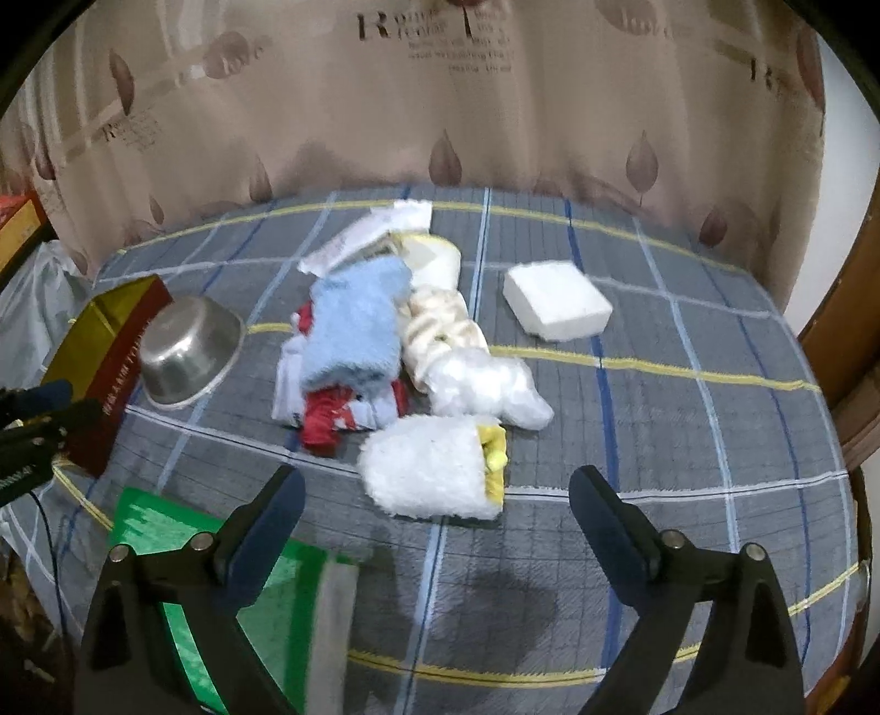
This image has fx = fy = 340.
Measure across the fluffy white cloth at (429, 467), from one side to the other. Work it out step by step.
Actual size ≈ 5.2 cm
Edge pixels: (429, 517), (430, 416)
Size in pixels = √((430 − 429)² + (517 − 416)²) = 101 px
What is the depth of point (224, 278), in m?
0.34
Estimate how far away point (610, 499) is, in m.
0.08
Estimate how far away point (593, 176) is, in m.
0.36
